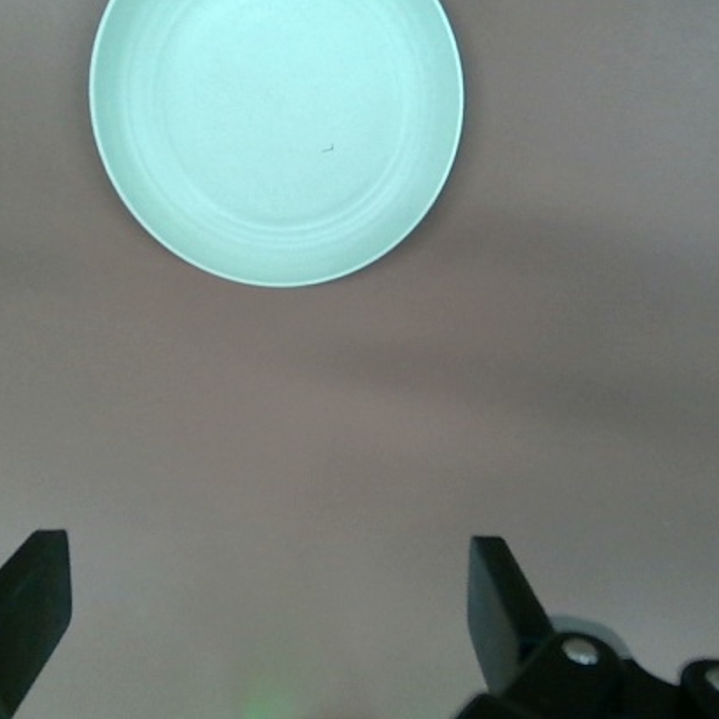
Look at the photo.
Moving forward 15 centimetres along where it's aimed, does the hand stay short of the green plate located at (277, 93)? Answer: Yes.
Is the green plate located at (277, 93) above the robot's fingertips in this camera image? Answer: Yes.
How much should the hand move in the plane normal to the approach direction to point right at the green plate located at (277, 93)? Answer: Left: 1.3 centimetres, up: 15.8 centimetres.
